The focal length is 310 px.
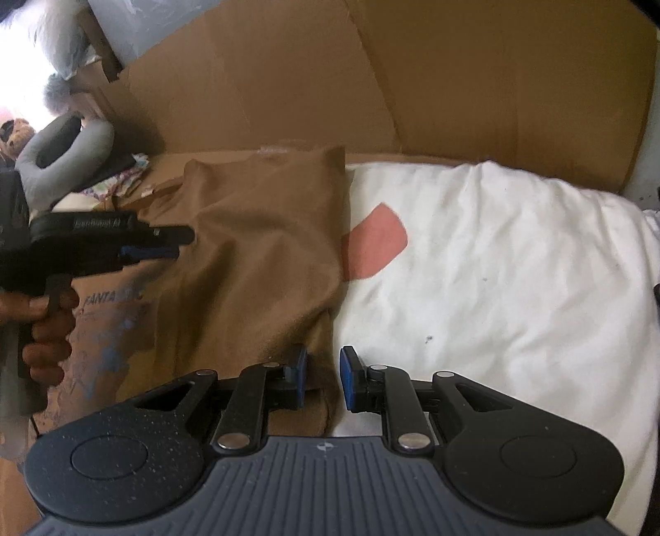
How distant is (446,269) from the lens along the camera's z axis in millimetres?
186

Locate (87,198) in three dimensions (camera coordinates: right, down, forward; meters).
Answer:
(-0.452, -0.155, 0.431)

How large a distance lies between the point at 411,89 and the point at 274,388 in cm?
25.7

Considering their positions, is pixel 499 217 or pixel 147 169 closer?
pixel 499 217

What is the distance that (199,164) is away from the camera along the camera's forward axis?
13.71 inches

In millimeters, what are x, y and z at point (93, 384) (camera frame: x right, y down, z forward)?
(-219, 96, 213)

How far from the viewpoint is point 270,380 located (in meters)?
0.093

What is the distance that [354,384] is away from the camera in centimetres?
9.9

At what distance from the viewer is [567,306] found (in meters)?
0.140

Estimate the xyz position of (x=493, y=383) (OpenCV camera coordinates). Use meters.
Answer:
(0.087, 0.054, 0.139)

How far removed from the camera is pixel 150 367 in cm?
20.3

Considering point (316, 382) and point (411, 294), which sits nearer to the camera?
point (316, 382)

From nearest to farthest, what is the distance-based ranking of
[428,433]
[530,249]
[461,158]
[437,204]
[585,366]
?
[428,433] < [585,366] < [530,249] < [437,204] < [461,158]

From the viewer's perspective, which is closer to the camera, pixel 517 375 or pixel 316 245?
pixel 517 375

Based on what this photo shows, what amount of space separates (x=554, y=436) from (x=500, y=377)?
98mm

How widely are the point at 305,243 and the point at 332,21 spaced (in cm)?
20.6

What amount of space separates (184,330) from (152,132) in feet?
1.795

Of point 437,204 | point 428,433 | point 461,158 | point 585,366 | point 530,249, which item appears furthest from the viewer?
point 461,158

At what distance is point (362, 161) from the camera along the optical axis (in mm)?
312

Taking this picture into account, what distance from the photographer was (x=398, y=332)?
17.5 cm

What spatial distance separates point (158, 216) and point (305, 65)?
238mm

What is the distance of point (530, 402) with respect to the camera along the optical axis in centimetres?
12.5

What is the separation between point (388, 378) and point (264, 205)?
0.669 feet
